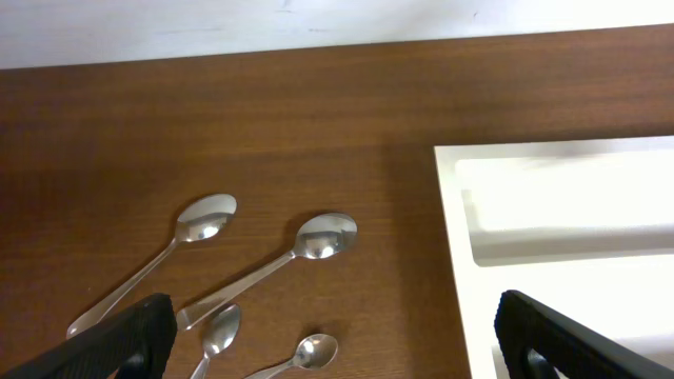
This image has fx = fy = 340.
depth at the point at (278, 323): 12.1 inches.
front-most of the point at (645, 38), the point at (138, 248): The point at (138, 248).
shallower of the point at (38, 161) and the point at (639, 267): The point at (639, 267).
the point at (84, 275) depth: 12.8 inches.
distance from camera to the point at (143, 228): 13.6 inches.
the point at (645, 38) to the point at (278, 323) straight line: 22.5 inches.
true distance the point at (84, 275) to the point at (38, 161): 6.0 inches.
